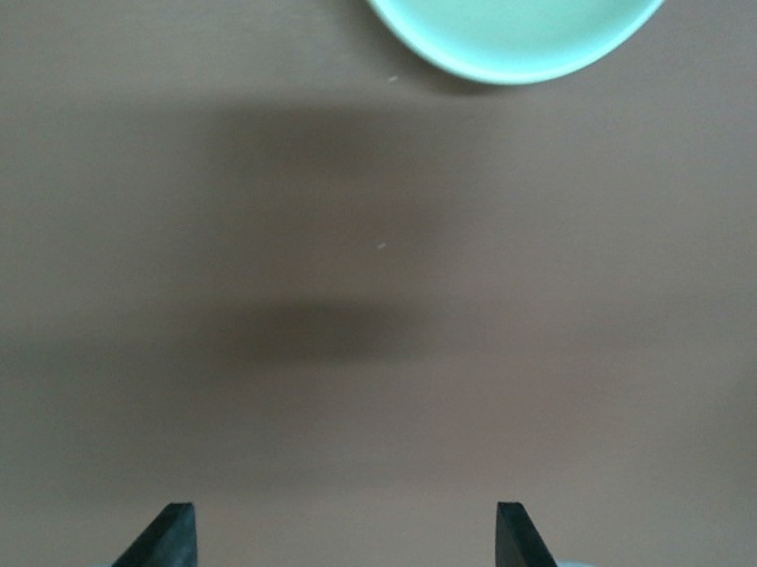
Can you tell how far the blue plate seen at column 482, row 40 is from the camera in cm?
Answer: ~22.1cm
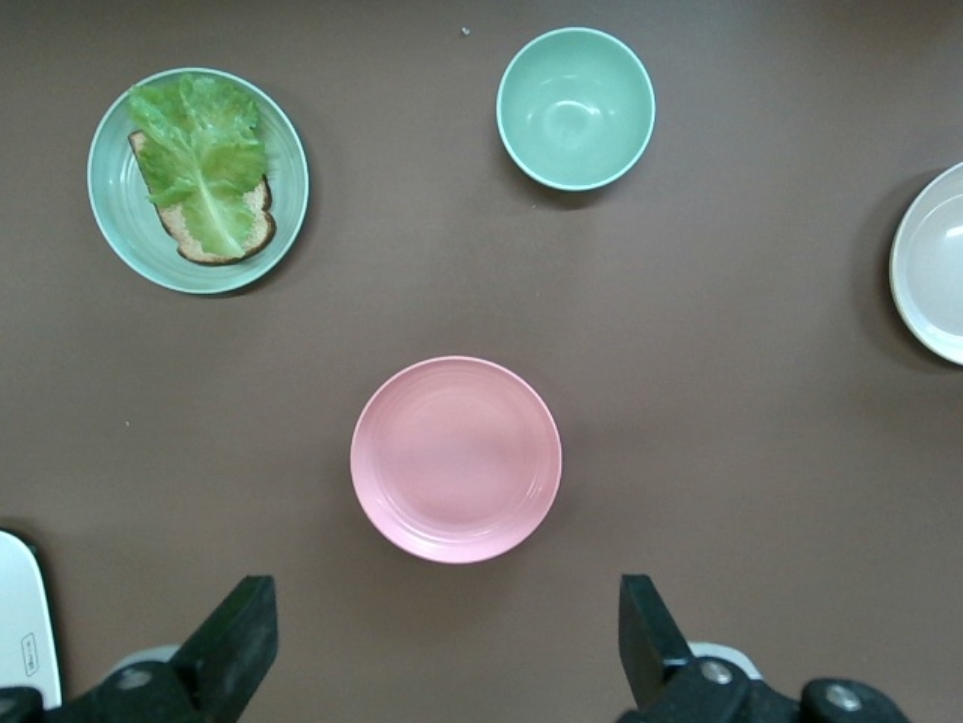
Can you tell how far the pink plate seen at column 456, row 448 is from the camera in cm?
Answer: ~56.6cm
